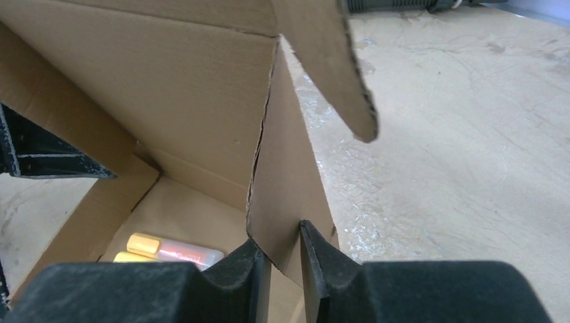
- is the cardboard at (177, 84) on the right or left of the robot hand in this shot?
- left
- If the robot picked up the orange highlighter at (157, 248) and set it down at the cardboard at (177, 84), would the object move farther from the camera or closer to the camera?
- closer
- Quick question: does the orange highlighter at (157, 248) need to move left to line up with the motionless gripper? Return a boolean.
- false
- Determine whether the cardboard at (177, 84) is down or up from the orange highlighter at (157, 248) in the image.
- up
